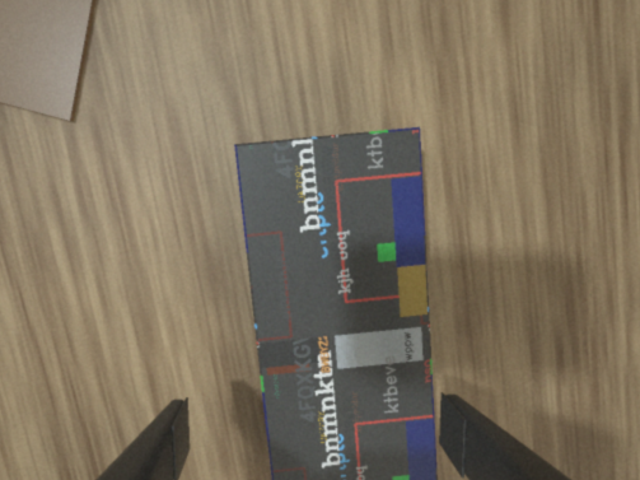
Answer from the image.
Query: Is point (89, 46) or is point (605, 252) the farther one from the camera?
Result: Point (605, 252).
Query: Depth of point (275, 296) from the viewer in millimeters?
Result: Around 146 mm.
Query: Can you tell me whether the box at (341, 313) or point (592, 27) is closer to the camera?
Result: The box at (341, 313).
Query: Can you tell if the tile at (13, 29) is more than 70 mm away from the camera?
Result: Yes.
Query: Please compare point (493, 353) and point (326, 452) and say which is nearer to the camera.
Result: Point (326, 452).
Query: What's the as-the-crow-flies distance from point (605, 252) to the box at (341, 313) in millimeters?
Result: Around 112 mm.
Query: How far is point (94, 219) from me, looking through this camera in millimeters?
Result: Around 163 mm.
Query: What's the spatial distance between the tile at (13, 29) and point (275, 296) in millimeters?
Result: Around 129 mm.
